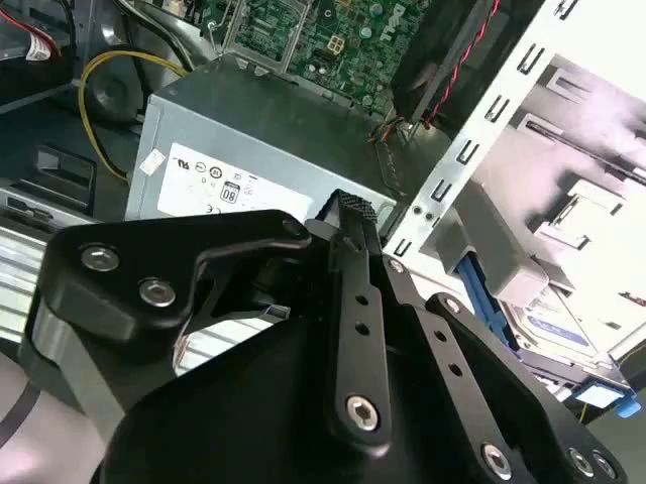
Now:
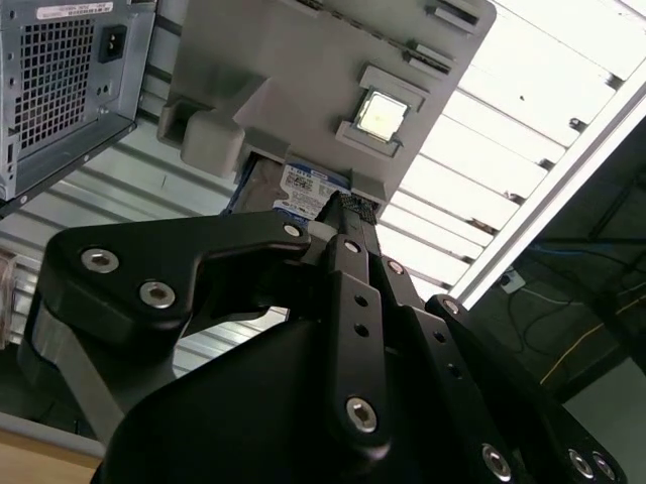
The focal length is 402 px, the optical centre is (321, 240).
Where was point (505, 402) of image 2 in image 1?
on the gripper
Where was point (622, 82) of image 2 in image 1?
out of view
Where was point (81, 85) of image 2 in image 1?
hidden
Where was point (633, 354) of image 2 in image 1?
out of view
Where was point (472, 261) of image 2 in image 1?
[619, 327]
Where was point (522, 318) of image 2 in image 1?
hidden
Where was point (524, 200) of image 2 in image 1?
out of view
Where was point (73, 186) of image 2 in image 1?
hidden
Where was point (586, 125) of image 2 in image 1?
out of view
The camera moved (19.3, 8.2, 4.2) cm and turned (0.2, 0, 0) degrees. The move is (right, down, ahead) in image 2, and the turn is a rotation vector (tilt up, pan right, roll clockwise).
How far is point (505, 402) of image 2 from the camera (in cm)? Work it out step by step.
Same point in image 1: it moves with the camera, so can't triangulate
Depth ~ 9.4 cm
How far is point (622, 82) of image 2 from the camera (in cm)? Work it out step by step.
Same point in image 1: out of view, so can't triangulate
Depth ~ 32.8 cm
